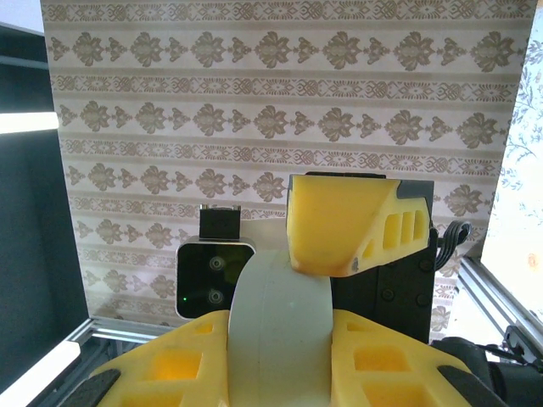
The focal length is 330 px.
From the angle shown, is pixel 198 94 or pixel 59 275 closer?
pixel 198 94

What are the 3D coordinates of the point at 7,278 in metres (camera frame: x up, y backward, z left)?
(-0.441, -1.915, 1.560)

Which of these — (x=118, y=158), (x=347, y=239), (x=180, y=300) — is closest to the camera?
(x=347, y=239)

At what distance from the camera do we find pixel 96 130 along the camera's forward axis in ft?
2.533

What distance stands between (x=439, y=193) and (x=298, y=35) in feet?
1.409

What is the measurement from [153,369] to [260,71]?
0.678 metres

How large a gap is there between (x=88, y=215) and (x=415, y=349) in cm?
91.9

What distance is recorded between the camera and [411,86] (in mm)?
638

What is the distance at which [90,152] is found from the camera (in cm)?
79.1

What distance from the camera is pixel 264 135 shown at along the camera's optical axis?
71.1cm

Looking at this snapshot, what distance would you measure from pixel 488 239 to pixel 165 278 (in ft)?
2.394

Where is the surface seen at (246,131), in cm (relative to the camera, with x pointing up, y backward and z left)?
(15.6, -71.4, 5.9)

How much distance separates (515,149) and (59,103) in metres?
0.939

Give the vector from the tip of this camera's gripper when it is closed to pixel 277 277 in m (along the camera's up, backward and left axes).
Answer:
(0.016, 0.007, 0.000)

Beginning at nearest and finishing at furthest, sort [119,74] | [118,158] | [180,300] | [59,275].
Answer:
1. [180,300]
2. [119,74]
3. [118,158]
4. [59,275]

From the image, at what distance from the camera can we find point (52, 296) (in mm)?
2229

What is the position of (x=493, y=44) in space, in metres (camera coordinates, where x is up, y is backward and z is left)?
(0.289, -0.596, -0.400)

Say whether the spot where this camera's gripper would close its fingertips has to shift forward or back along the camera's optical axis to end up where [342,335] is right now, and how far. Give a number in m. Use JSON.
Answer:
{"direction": "back", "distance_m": 0.017}

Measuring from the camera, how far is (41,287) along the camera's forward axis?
2.144 metres

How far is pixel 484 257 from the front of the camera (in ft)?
1.994

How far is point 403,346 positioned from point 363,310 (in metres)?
0.095

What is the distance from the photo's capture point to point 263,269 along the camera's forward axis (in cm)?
9.0

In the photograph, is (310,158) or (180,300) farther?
(310,158)

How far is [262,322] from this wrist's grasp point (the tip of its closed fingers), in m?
0.017

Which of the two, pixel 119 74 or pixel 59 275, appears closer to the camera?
pixel 119 74

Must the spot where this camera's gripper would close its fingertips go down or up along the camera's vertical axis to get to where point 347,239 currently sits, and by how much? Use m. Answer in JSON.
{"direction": "up", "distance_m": 0.026}

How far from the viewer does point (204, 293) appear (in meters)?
0.172
